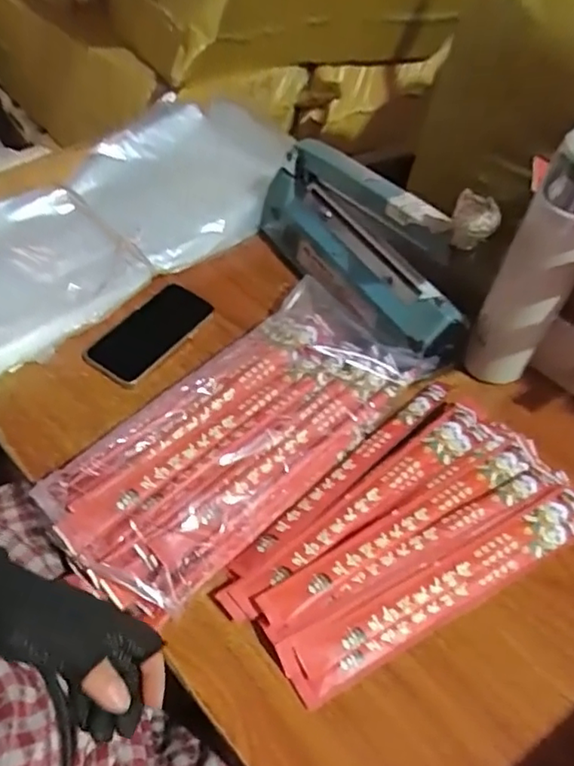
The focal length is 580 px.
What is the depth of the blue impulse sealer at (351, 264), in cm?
63.4
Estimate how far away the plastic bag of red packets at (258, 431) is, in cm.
54.9
